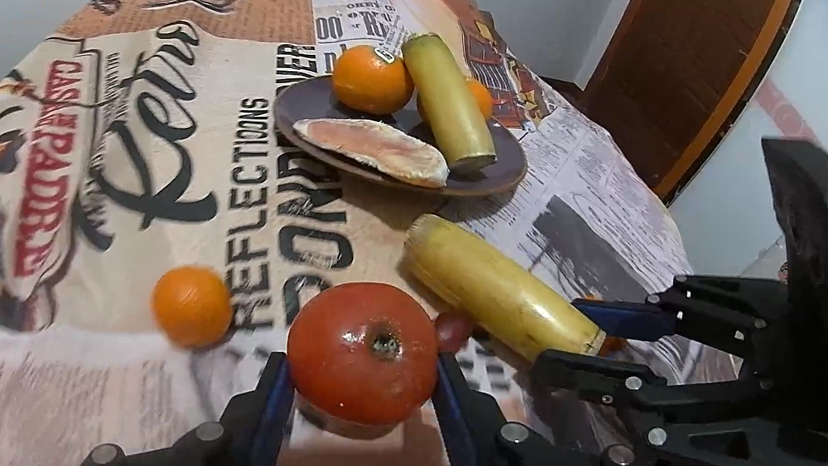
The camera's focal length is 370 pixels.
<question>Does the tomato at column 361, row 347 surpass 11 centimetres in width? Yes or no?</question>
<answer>No.</answer>
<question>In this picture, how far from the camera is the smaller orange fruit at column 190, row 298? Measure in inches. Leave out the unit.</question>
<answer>5.5</answer>
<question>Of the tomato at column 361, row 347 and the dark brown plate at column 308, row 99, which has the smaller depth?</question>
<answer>tomato</answer>
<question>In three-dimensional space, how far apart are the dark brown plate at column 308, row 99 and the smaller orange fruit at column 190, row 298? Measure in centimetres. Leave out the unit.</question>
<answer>19.9</answer>
